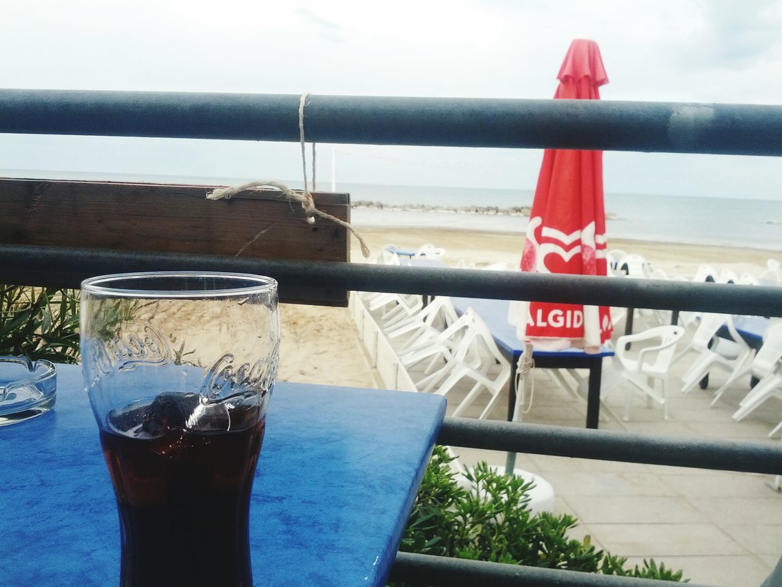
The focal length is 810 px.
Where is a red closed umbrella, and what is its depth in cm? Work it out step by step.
Position in the image: (567, 222)
Edge pixels: (558, 347), (581, 39)
Span in the image = sqrt((581 - 558)^2 + (347 - 39)^2) = 309 px
True span: about 138.4 cm
Distance from the camera = focal length * true span / span in the image = 810 * 138.4 / 309 = 362.8 cm
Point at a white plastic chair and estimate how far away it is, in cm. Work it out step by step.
Position in the image: (479, 370)
Edge pixels: (471, 308), (479, 416)
Span in the image = sqrt((479 - 471)^2 + (416 - 308)^2) = 108 px
True span: about 65.7 cm
Distance from the camera = focal length * true span / span in the image = 810 * 65.7 / 108 = 492.8 cm
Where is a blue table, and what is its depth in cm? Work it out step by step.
Position in the image: (540, 357)
Edge pixels: (453, 298), (598, 393)
Span in the image = sqrt((598 - 453)^2 + (393 - 298)^2) = 173 px
True span: about 97.6 cm
Distance from the camera = focal length * true span / span in the image = 810 * 97.6 / 173 = 457.0 cm
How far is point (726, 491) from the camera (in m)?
4.180
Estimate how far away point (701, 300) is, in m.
1.848
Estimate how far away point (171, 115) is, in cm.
186.4
